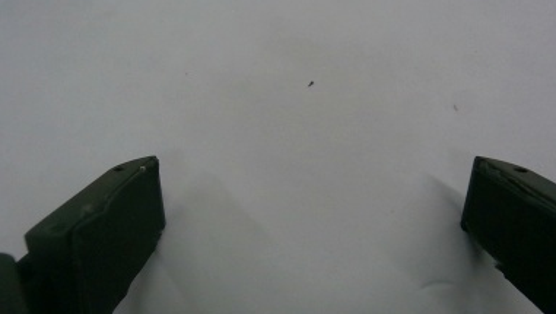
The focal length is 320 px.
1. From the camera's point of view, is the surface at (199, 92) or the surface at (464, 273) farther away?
The surface at (199, 92).
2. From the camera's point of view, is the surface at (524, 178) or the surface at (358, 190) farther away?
The surface at (358, 190).
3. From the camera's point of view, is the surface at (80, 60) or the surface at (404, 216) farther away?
The surface at (80, 60).
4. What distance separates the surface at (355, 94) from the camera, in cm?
11.9 cm.
